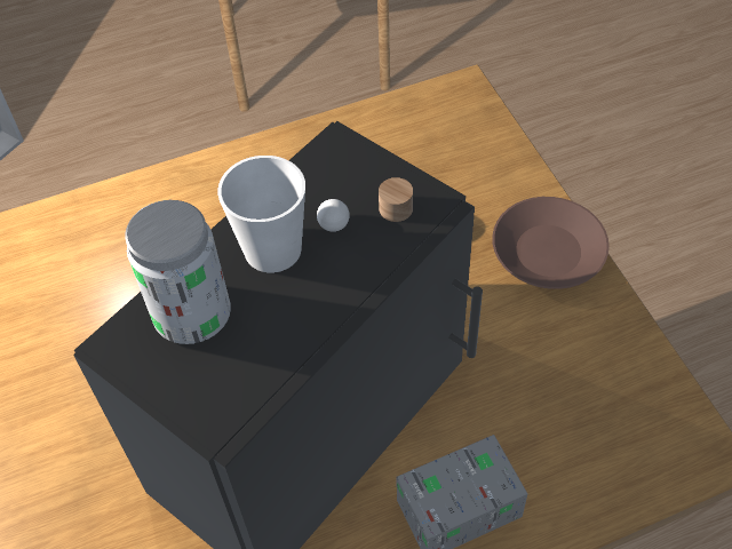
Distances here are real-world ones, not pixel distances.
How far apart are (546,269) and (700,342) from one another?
3.395ft

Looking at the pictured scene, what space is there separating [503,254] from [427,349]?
0.263 metres

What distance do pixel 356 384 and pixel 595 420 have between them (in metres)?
0.356

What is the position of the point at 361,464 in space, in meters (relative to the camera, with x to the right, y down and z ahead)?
(-0.004, 0.215, 1.138)

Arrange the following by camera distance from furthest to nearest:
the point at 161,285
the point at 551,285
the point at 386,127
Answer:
1. the point at 386,127
2. the point at 551,285
3. the point at 161,285

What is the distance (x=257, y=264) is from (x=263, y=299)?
0.111 feet

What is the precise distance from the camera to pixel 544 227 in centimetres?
136.2

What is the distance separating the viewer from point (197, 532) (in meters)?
1.118

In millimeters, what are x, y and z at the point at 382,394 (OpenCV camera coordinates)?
(18, 127, 1069)

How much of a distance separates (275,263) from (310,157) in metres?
0.151

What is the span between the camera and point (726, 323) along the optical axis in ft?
7.336

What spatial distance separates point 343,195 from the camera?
101.2 cm

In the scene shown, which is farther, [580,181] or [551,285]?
[580,181]

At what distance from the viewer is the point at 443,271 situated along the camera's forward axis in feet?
3.356

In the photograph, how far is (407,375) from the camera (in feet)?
3.624

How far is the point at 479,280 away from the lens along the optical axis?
4.327 ft

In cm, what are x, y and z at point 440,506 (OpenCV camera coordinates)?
(8.0, 24.7, 107.0)

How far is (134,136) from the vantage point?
2.629 meters

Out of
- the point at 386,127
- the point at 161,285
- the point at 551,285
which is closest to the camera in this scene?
the point at 161,285

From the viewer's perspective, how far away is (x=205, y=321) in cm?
89.0

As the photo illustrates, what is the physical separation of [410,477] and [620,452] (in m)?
0.263

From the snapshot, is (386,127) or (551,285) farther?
(386,127)
